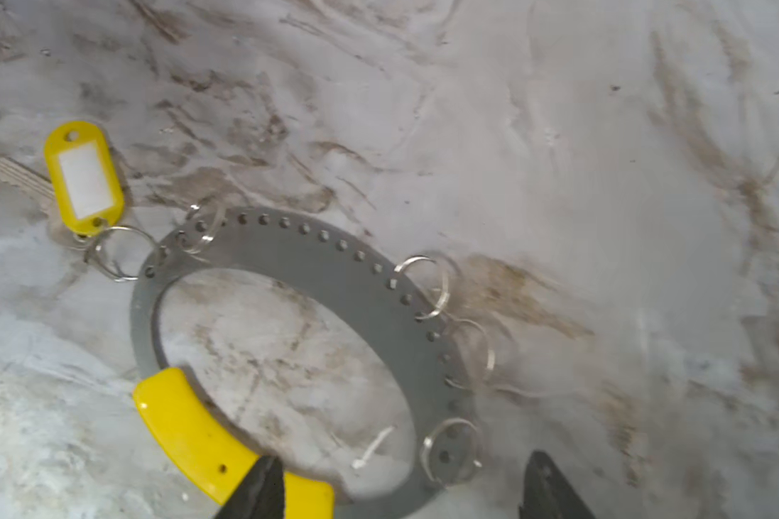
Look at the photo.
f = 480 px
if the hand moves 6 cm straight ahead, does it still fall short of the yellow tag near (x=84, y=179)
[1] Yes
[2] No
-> 1
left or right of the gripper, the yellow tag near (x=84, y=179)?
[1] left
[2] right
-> 1
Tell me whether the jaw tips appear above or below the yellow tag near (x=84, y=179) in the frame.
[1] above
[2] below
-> 2
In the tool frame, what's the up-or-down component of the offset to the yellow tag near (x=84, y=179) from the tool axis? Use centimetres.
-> Up by 1.0 cm
